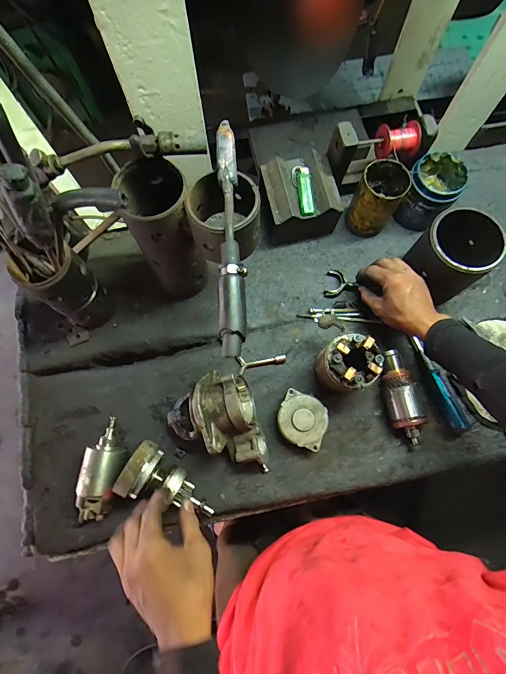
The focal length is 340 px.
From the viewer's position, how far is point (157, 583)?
331 millimetres

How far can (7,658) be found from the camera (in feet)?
3.939

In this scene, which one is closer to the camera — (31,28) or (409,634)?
(409,634)

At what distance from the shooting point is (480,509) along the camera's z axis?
4.075 feet

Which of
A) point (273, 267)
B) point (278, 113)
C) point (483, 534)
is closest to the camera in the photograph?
point (273, 267)

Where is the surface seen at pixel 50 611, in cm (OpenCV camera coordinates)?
(-73.0, 99.0, 122.6)

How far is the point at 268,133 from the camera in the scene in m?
0.900

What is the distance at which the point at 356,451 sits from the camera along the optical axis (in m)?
0.553

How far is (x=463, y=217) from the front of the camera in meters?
0.558

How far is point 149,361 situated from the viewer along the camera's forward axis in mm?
593

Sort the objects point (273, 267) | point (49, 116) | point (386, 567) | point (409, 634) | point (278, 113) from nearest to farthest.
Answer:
point (409, 634) < point (386, 567) < point (273, 267) < point (278, 113) < point (49, 116)

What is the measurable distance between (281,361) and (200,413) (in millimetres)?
170

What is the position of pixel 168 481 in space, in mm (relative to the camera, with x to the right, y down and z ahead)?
(-121, 207, 489)

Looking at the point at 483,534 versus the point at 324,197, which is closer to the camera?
the point at 324,197

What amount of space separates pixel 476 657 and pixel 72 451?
553 mm

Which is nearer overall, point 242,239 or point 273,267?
point 242,239

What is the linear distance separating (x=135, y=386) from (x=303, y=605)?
0.388 metres

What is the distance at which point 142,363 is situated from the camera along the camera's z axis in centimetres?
59.0

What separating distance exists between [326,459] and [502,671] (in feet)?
1.183

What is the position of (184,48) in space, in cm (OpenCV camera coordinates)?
(-10.6, -44.8, 52.7)

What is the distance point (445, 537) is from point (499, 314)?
3.891 ft

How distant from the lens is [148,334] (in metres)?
0.602

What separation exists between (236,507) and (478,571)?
317 mm
